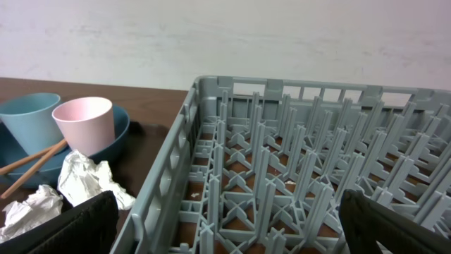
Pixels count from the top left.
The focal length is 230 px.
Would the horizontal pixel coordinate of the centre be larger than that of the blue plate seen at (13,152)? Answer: Yes
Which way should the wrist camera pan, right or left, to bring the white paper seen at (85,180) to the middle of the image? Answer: Left
